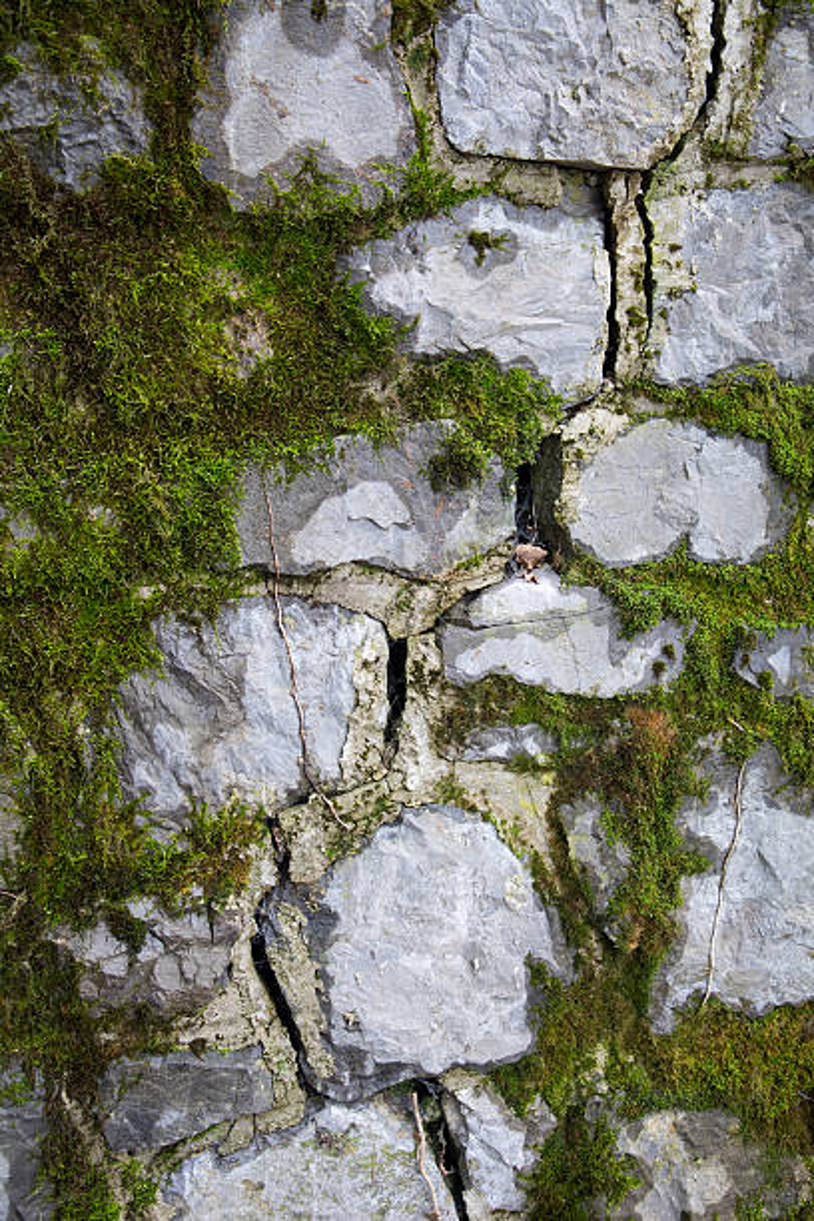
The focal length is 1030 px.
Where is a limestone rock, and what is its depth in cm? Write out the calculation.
Pixel: (421, 954)
Opposite edges: (346, 1098), (489, 826)
Size in pixels = sqrt((489 - 346)^2 + (1098 - 826)^2) = 307 px
Actual size: about 27.1 cm
Distance from the camera = focal length * actual size / size in pixels = 1030 * 27.1 / 307 = 90.9 cm
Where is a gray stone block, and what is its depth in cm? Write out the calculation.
Pixel: (374, 511)
Opposite edges: (238, 517), (511, 505)
Size in pixels = sqrt((511 - 238)^2 + (517 - 505)^2) = 273 px
Actual size: about 23.5 cm
Distance from the camera = focal length * actual size / size in pixels = 1030 * 23.5 / 273 = 88.7 cm
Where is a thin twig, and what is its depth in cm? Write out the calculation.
Pixel: (294, 671)
Opposite edges: (262, 475), (346, 826)
Size in pixels = sqrt((346 - 262)^2 + (826 - 475)^2) = 361 px
Actual size: about 31.5 cm
Distance from the camera = focal length * actual size / size in pixels = 1030 * 31.5 / 361 = 89.9 cm
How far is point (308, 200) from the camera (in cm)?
84.2
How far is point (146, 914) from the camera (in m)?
0.870
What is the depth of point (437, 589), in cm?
91.5
